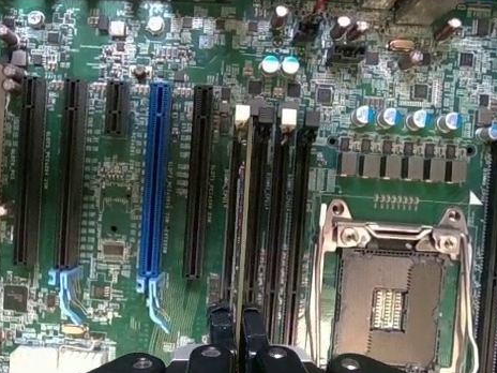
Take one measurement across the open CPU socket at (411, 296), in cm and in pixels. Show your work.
Physical size ≈ 7.7 cm
Edge pixels: (311, 290), (469, 300)
Size in the image = √((469 - 311)² + (300 - 290)²) = 158 px
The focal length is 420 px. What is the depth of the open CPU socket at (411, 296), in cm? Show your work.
Distance = focal length × physical size / size in the image = 420 × 7.7 / 158 = 20.5 cm
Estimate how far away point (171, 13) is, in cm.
20.3
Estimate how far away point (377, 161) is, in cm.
19.6
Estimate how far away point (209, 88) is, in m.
0.19
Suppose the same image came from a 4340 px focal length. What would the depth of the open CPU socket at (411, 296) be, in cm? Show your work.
Distance = focal length × physical size / size in the image = 4340 × 7.7 / 158 = 211.5 cm
